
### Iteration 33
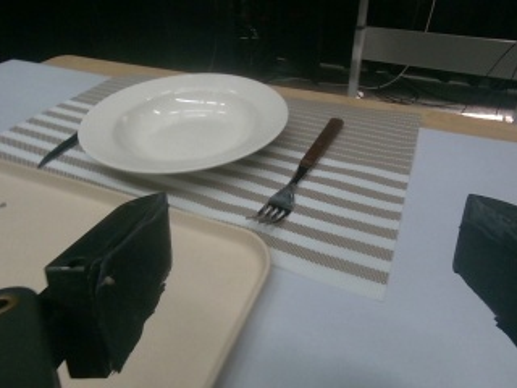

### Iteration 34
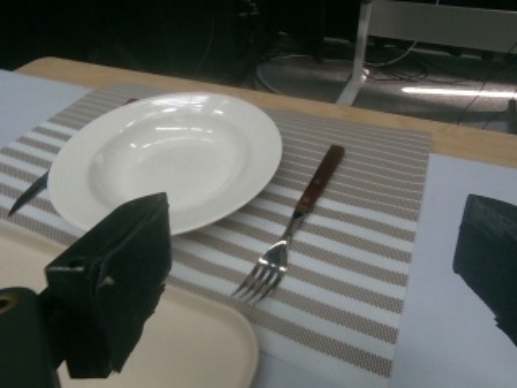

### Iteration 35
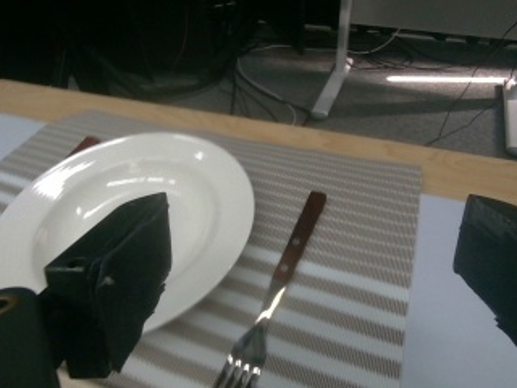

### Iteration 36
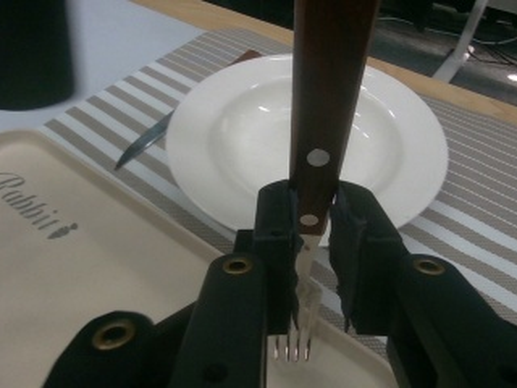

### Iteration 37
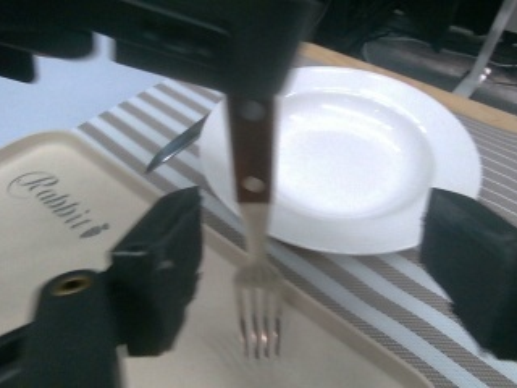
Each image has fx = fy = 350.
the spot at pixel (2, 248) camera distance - 0.252 meters
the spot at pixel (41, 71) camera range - 0.413 meters
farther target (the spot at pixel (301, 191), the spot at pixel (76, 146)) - the spot at pixel (76, 146)
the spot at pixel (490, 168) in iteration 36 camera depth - 0.286 meters
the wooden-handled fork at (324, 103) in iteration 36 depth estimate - 0.066 meters
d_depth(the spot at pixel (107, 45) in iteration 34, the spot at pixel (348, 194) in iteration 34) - 1.158 meters
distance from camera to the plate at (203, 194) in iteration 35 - 0.324 meters
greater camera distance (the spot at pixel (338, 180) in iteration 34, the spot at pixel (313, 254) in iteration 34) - the spot at pixel (338, 180) in iteration 34
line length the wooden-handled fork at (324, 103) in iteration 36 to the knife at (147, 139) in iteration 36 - 0.276 meters
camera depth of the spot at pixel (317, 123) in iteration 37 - 0.324 meters
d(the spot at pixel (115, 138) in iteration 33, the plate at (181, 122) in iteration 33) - 0.082 meters
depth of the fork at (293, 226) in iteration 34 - 0.302 meters
